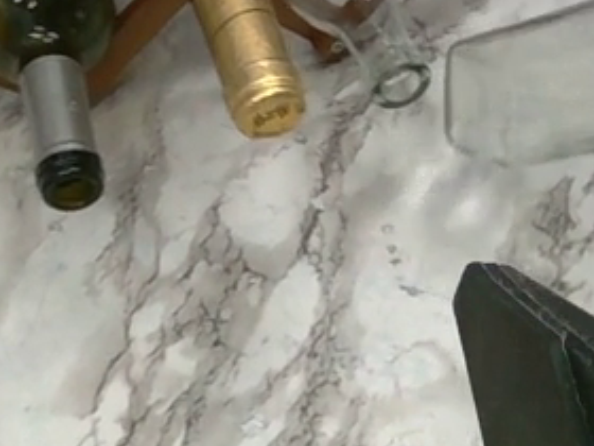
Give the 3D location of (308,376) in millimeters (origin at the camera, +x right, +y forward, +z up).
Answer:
(4, 414, -68)

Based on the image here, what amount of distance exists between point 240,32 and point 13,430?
0.651 feet

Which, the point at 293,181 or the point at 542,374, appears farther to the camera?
the point at 293,181

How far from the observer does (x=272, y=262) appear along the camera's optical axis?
17.66 inches

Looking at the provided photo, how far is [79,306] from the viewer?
0.432 m

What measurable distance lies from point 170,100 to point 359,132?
10.7cm

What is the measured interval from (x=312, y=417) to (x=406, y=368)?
4.8 centimetres

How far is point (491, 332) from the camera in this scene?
138 millimetres

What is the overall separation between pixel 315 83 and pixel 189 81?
71 mm

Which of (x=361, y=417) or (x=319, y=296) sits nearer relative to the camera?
(x=361, y=417)

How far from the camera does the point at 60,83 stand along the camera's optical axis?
1.291 ft

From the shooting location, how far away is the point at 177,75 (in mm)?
519

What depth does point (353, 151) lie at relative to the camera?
1.601ft

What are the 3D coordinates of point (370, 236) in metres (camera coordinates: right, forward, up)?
(0.035, 0.457, -0.006)

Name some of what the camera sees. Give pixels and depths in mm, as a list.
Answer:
- green bottle (51, 54): 408 mm

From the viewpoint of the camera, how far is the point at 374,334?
1.401ft

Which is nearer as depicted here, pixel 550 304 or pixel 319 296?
pixel 550 304

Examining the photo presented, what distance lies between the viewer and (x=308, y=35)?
0.514 meters
